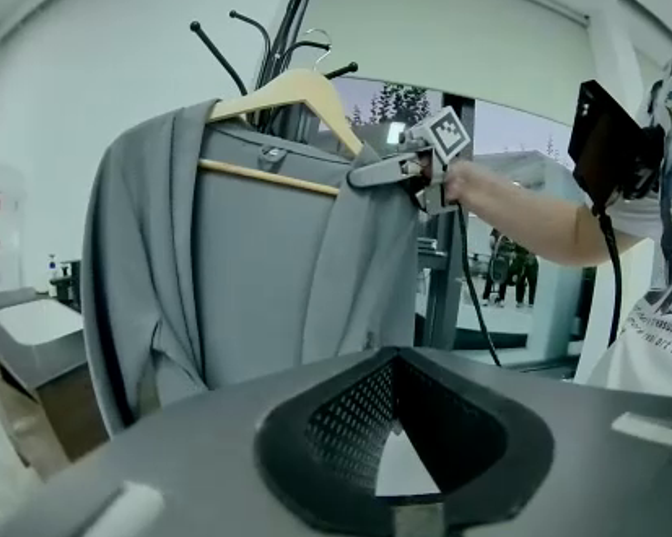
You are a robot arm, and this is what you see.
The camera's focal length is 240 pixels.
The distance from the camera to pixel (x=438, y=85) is 71.4 centimetres.
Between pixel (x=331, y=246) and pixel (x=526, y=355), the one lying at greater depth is pixel (x=526, y=355).
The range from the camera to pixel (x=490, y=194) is 33.1 centimetres.
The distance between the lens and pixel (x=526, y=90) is 65.0 centimetres.
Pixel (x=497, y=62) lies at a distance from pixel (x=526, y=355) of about 152.6 centimetres.
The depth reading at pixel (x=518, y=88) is 65.6 centimetres.
